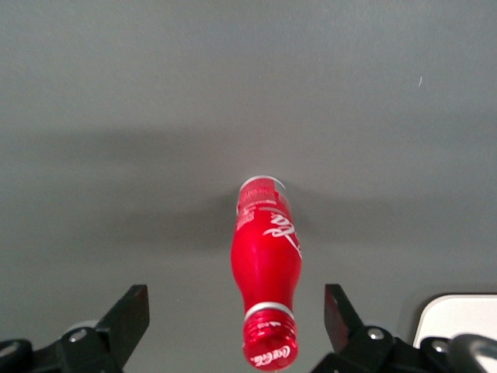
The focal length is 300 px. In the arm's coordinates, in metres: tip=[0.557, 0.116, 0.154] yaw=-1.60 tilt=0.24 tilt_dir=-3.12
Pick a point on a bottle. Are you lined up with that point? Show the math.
Bottle: at (266, 256)
Going straight down, the gripper lands at: (235, 250)
Offset right in the image ≈ 0.019 m
Offset up in the image ≈ 0.005 m
Image right, in the arm's axes = (cos(yaw), sin(yaw)) = (cos(-1.60), sin(-1.60)) = (-0.029, -1.000)
Image up, in the arm's axes = (-sin(yaw), cos(yaw)) = (1.000, -0.029)
Move = offset right × image right + offset up × image up = 0.019 × (-0.029, -1.000) + 0.005 × (1.000, -0.029) = (0.004, -0.019) m
Target = tip + move = (0.557, 0.116) + (0.004, -0.019) = (0.561, 0.097) m
Distance to move = √(0.004² + (-0.019)²) = 0.019 m
Lined up (within 0.02 m)? 0.019 < 0.02, so yes
